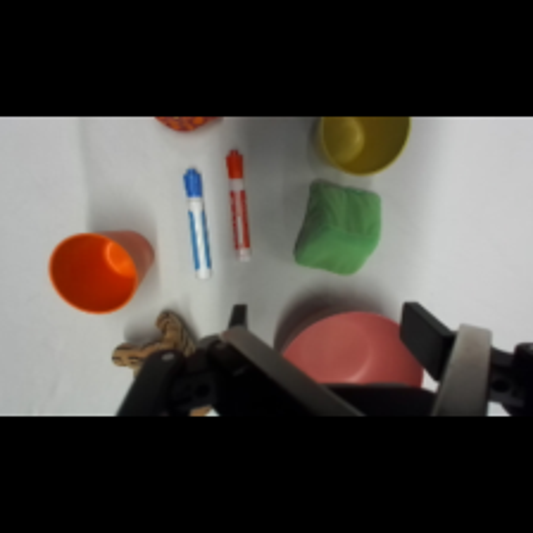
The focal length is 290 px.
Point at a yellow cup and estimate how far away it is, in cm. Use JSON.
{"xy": [353, 146], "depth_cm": 32.0}
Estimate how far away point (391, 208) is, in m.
0.343
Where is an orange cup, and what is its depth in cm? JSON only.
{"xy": [93, 272], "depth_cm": 31.1}
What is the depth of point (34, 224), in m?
0.326
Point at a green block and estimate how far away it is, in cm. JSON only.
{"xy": [341, 229], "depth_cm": 30.1}
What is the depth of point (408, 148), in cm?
32.6
